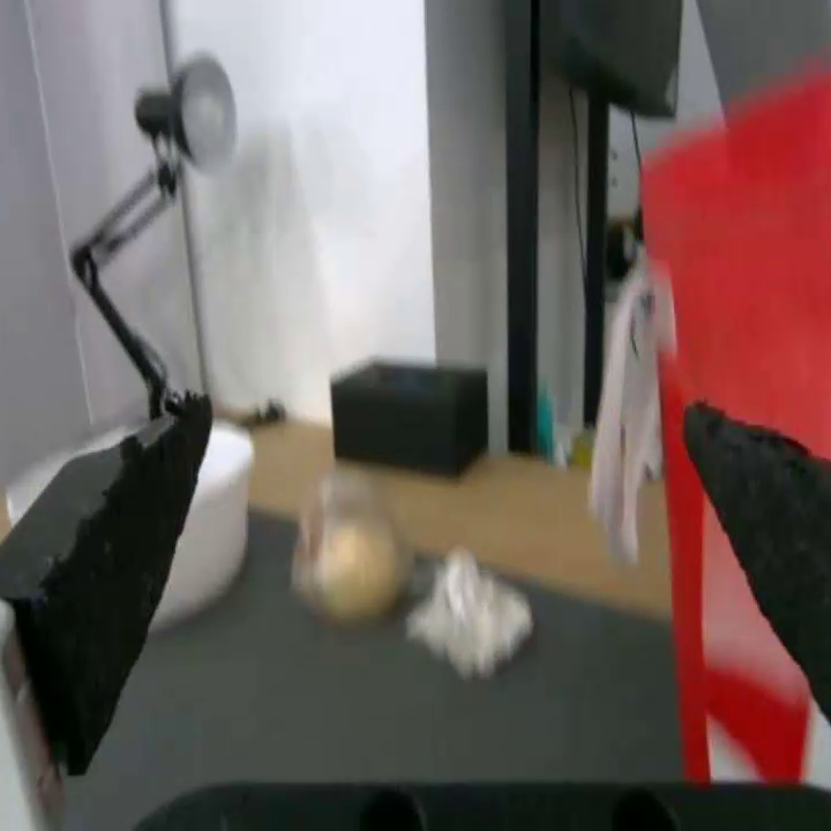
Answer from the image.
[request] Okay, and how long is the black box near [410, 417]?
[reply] Approx. 0.230 m.
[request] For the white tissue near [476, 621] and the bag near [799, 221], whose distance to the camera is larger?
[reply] The white tissue.
